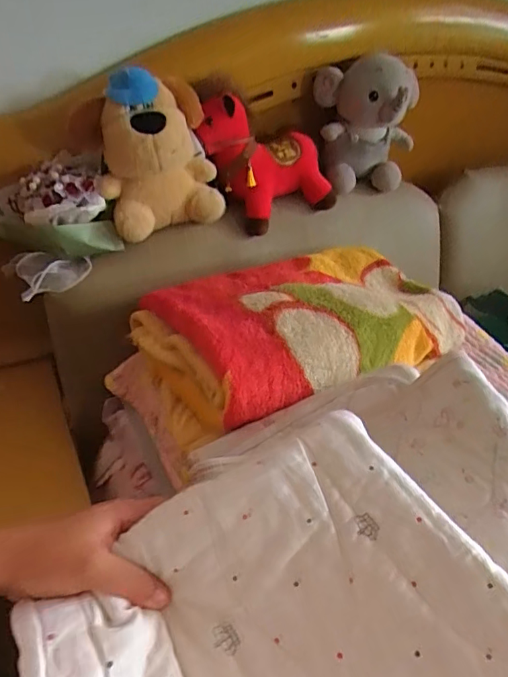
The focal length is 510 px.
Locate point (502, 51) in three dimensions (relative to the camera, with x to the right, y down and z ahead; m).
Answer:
(0.499, -0.577, 1.024)

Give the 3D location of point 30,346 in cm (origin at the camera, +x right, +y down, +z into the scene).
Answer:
(-38.7, 1.3, 88.4)

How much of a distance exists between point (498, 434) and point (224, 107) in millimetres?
561

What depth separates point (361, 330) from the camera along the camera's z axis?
640mm

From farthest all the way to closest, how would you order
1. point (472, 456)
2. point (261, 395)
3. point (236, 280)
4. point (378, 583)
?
point (236, 280) → point (261, 395) → point (472, 456) → point (378, 583)

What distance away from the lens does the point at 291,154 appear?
83.9cm

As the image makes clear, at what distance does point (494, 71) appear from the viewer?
106.3 centimetres

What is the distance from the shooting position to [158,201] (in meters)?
0.750

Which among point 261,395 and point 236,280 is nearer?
point 261,395

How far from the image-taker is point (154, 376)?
2.310 ft

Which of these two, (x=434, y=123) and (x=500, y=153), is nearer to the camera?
(x=434, y=123)

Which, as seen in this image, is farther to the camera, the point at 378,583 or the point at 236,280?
the point at 236,280

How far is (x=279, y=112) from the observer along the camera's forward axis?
868mm

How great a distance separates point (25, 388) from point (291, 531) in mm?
685

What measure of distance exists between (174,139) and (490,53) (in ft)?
2.406

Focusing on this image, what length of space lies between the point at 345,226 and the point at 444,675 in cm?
74.2

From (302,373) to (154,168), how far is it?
353 millimetres

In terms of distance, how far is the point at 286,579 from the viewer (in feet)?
1.096

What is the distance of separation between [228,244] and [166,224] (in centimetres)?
10.4

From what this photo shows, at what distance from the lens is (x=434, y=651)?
0.985 feet

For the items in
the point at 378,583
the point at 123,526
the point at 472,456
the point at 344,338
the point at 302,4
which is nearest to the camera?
the point at 378,583

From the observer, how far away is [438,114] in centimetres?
112.7

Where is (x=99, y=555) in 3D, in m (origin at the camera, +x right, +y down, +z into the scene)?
(-0.102, 0.143, 0.336)
